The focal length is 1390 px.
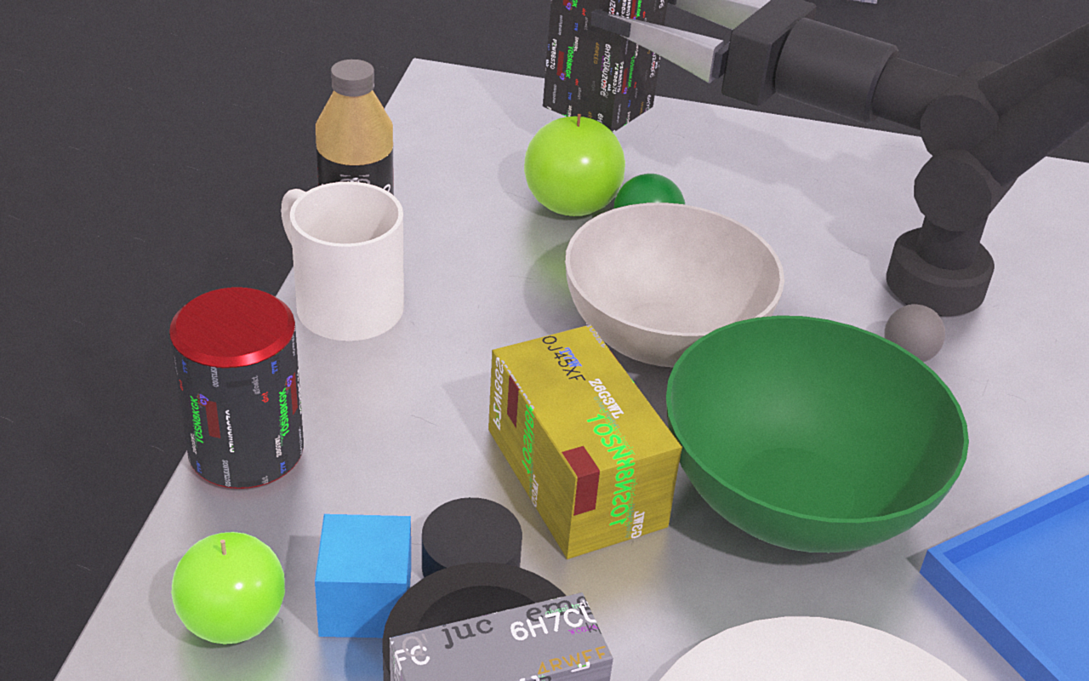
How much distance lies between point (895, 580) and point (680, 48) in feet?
1.426

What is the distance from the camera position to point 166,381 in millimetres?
2002

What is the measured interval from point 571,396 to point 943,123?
354 millimetres

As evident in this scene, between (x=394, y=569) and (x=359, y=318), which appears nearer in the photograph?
(x=394, y=569)

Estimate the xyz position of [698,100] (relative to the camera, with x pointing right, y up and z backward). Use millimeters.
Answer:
(300, 468, -2706)

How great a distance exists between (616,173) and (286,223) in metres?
0.261

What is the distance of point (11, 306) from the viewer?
2.110m

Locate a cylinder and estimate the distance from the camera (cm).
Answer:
(470, 535), 82.5 cm

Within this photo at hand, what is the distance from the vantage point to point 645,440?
0.832 metres

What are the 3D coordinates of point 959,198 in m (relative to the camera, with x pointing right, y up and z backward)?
(0.297, 0.102, -0.997)

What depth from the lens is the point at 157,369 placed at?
6.629ft

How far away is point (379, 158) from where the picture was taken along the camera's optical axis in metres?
1.012

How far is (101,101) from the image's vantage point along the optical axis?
8.434 feet

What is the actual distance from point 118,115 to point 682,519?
1.940 metres

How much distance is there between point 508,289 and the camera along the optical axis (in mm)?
1053

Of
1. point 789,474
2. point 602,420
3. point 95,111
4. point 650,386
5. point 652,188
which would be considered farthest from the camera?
point 95,111

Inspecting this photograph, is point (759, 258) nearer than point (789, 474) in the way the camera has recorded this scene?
No

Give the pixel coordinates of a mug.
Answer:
(348, 273)

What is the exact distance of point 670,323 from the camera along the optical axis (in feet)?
3.371
